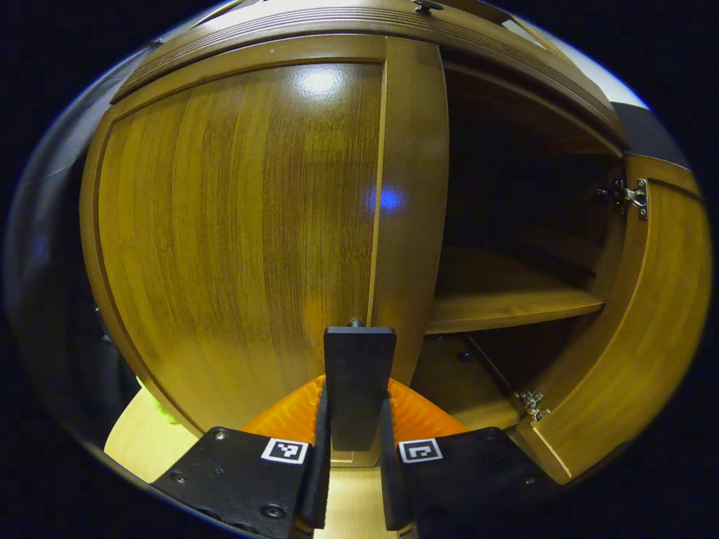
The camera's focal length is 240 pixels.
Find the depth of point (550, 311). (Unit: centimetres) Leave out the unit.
15.0
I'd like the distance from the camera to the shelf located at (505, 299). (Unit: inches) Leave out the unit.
7.0
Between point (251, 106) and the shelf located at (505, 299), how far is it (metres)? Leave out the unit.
0.235
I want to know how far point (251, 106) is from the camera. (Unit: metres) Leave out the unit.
0.084
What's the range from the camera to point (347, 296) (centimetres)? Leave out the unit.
12.5
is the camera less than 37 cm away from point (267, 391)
yep
